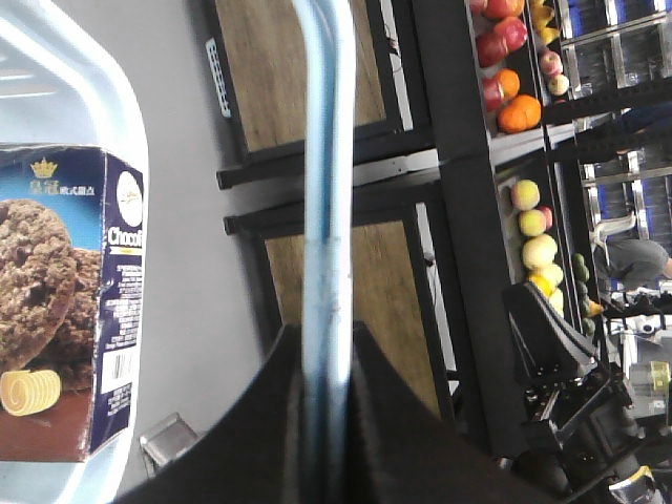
Out of the surface at <260, 71> and the surface at <608, 457>, which is closer in?

the surface at <608, 457>

So how far away from us is the handle at <324, 159> in this picture? A rough figure will do.

0.1 m

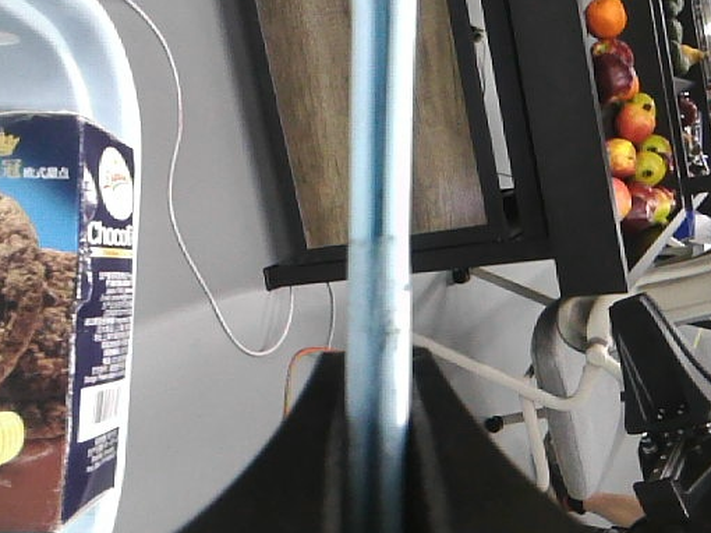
Out of the surface at <529, 24> and the fruit shelf at <635, 102>, which is closer in?

the surface at <529, 24>

So how far away from us is the surface at <467, 187> in this picture? A rough figure will do.

1.2 m

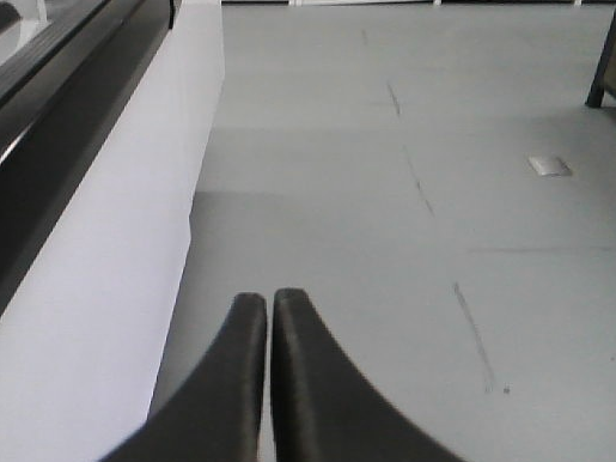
Out of the surface at <178, 232> and the freezer at <46, 138>, which is closer in?

the freezer at <46, 138>

So how far away from us is the surface at <482, 114> in this picture? A rough figure will do.

2.4 m

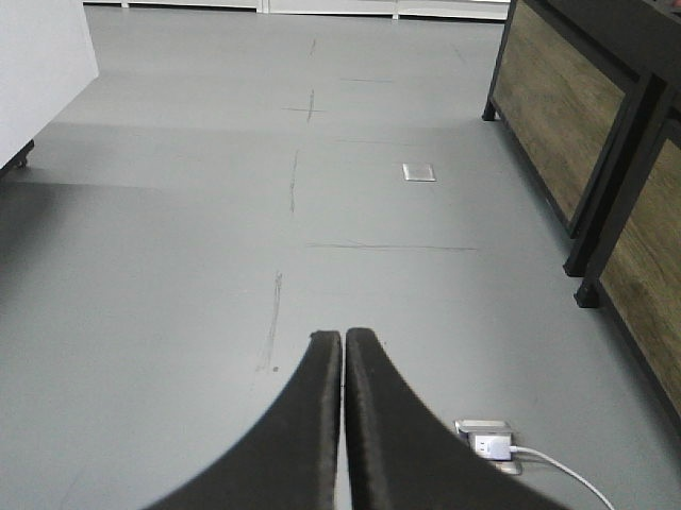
Out of the floor socket at <491, 442> and the surface at <501, 107>, which is closer in?

the floor socket at <491, 442>

So how far away from us is the surface at <370, 137> in this picture? A rough figure will do.

2.2 m

